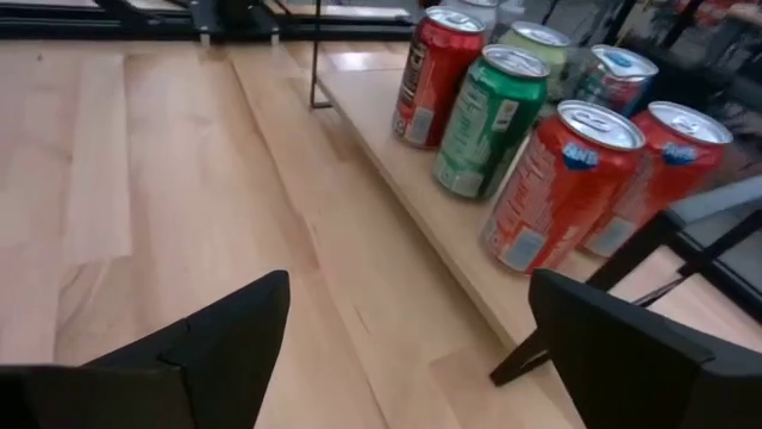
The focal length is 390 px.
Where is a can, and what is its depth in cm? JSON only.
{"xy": [686, 137], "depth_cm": 25.6}
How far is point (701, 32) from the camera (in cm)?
251.8
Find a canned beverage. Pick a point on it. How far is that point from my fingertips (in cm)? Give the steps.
Where the fingertips would meet: pixel (416, 282), depth ≈ 10.9 cm
Canned beverage: pixel (580, 156), depth ≈ 22.6 cm
Forward = object depth - fingertip depth = 22.6 - 10.9 = 11.7 cm
Right of the fingertips ≈ 10.8 cm
Down from the fingertips ≈ -5.4 cm
Total distance = √(forward² + right² + down²) = √(11.7² + 10.8² + (-5.4)²) = 16.8 cm
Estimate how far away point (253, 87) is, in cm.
52.2
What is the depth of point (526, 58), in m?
0.292
